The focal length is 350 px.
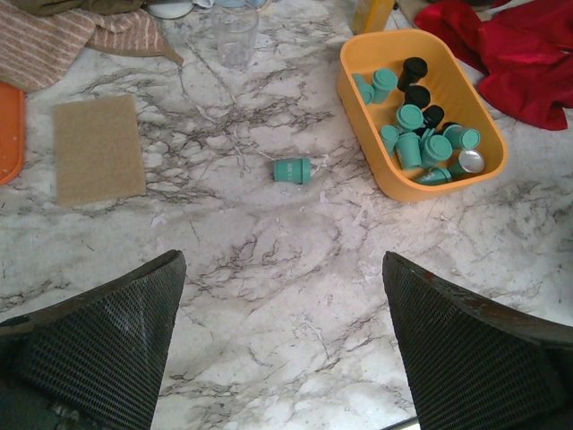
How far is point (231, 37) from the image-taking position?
19.04 inches

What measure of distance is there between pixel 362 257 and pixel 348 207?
0.066 metres

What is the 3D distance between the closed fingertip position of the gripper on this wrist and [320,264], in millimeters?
269

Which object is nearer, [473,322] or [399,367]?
[473,322]

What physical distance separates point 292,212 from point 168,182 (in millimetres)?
157

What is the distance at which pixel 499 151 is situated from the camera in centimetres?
43.0

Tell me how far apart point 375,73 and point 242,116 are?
0.625 feet

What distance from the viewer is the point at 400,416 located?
360 millimetres

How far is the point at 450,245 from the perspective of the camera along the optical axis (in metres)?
0.440

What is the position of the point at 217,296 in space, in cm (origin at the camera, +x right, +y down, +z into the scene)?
(-7.6, 8.8, 38.6)

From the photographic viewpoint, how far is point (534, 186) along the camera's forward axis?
48.9 cm

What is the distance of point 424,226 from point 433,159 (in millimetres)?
85

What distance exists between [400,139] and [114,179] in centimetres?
36.2

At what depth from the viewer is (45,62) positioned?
0.459 meters

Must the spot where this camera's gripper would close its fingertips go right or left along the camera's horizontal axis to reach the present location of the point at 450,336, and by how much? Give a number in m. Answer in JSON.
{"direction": "right", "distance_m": 0.048}

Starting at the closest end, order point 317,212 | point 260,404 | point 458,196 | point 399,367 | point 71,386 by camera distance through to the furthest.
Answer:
1. point 71,386
2. point 260,404
3. point 399,367
4. point 317,212
5. point 458,196

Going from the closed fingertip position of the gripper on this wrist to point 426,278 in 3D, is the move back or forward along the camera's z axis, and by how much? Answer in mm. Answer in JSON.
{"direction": "back", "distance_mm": 40}

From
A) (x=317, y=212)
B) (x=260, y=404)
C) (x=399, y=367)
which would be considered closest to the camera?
(x=260, y=404)

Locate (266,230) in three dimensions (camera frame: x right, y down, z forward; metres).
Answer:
(-0.024, 0.017, 0.421)

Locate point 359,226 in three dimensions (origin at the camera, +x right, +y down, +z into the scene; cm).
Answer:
(9.1, 1.2, 43.6)

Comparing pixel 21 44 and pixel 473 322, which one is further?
pixel 21 44

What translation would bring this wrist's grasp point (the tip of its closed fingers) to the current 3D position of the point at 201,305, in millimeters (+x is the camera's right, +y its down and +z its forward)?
(-85, 79, 231)

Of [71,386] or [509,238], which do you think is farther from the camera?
[509,238]

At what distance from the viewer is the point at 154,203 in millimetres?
420

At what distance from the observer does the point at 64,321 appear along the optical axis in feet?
0.247

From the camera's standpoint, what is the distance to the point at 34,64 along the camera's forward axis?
0.455 metres

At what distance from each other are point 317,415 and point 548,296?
31.9 centimetres
